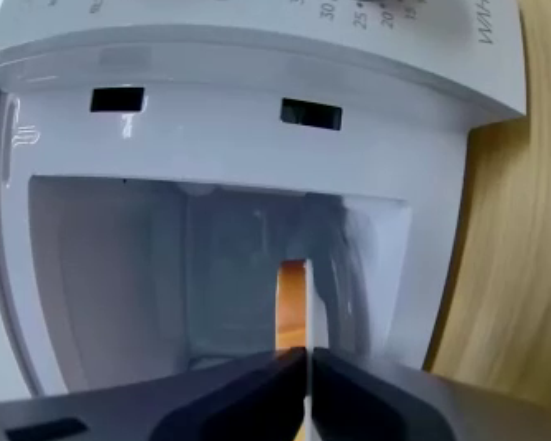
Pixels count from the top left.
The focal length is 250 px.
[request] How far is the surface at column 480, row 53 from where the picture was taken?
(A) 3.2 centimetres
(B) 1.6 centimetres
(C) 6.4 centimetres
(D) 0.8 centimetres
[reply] (C) 6.4 centimetres
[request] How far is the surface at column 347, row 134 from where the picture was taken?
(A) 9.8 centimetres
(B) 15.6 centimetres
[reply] (A) 9.8 centimetres
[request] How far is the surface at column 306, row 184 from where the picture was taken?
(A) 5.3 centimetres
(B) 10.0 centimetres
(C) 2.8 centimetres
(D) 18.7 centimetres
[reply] (B) 10.0 centimetres
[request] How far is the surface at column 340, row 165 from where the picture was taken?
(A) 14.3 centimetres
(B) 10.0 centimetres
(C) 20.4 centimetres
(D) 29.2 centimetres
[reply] (B) 10.0 centimetres
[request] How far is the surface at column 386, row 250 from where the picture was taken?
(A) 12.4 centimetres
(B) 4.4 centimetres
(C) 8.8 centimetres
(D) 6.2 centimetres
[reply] (A) 12.4 centimetres
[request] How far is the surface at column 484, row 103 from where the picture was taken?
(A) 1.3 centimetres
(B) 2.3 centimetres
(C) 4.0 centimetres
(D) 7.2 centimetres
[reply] (D) 7.2 centimetres
